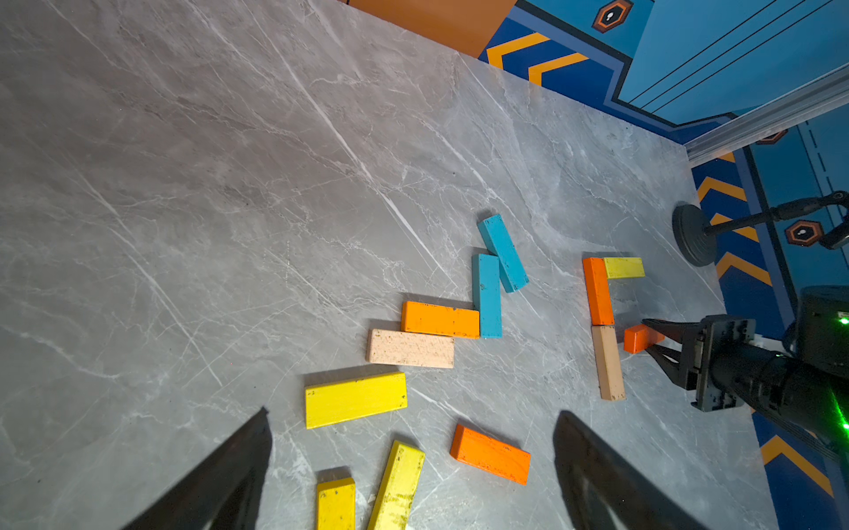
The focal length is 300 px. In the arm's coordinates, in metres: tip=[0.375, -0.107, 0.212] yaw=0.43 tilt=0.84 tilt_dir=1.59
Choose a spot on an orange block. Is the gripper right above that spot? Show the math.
Orange block: pixel (476, 449)
Going straight down, the gripper lands at: (327, 380)
Error right in the picture ~ 0.144 m
Error up in the picture ~ -0.064 m
Picture right, in the arm's axes = (cos(yaw), sin(yaw)) = (cos(0.43), sin(0.43)) = (0.909, 0.417)
Picture up, in the arm's axes = (-sin(yaw), cos(yaw)) = (-0.417, 0.909)
Move = error right * picture right + error up * picture up = 0.144 * (0.909, 0.417) + (-0.064) * (-0.417, 0.909) = (0.158, 0.002) m
New position = tip + move = (0.375, -0.107) + (0.158, 0.002) = (0.533, -0.105) m
Length of the move = sqrt(0.158**2 + 0.002**2) = 0.158 m
Lined up (within 0.02 m)? 0.158 >= 0.02, so no
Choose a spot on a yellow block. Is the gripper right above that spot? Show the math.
Yellow block: pixel (358, 398)
Going straight down, the gripper lands at: (327, 380)
Error right in the picture ~ 0.026 m
Error up in the picture ~ -0.014 m
Picture right, in the arm's axes = (cos(yaw), sin(yaw)) = (cos(0.43), sin(0.43)) = (0.909, 0.417)
Picture up, in the arm's axes = (-sin(yaw), cos(yaw)) = (-0.417, 0.909)
Move = error right * picture right + error up * picture up = 0.026 * (0.909, 0.417) + (-0.014) * (-0.417, 0.909) = (0.029, -0.002) m
New position = tip + move = (0.375, -0.107) + (0.029, -0.002) = (0.404, -0.109) m
Length of the move = sqrt(0.029**2 + (-0.002)**2) = 0.029 m
Lined up (within 0.02 m)? 0.029 >= 0.02, so no
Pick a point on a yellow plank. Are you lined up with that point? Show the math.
Yellow plank: pixel (334, 494)
Going straight down, the gripper lands at: (327, 380)
Error right in the picture ~ 0.010 m
Error up in the picture ~ -0.079 m
Picture right, in the arm's axes = (cos(yaw), sin(yaw)) = (cos(0.43), sin(0.43)) = (0.909, 0.417)
Picture up, in the arm's axes = (-sin(yaw), cos(yaw)) = (-0.417, 0.909)
Move = error right * picture right + error up * picture up = 0.010 * (0.909, 0.417) + (-0.079) * (-0.417, 0.909) = (0.042, -0.068) m
New position = tip + move = (0.375, -0.107) + (0.042, -0.068) = (0.417, -0.175) m
Length of the move = sqrt(0.042**2 + (-0.068)**2) = 0.080 m
Lined up (within 0.02 m)? 0.080 >= 0.02, so no
